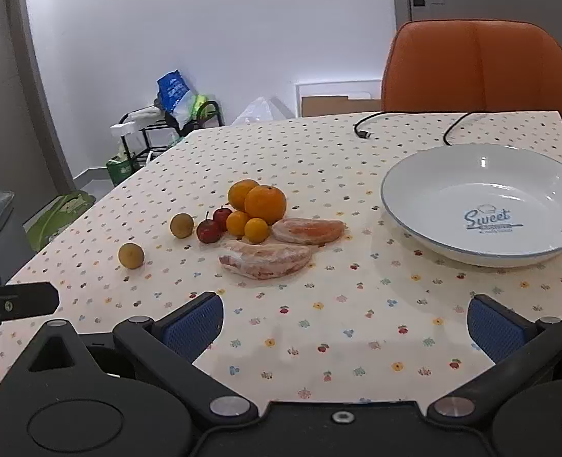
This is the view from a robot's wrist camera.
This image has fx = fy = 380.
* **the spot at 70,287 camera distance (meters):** 0.37
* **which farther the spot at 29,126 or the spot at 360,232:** spot at 29,126
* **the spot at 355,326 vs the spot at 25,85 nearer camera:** spot at 355,326
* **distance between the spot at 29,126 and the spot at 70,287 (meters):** 2.76
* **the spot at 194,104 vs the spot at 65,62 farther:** spot at 65,62
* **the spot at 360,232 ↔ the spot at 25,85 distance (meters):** 2.96
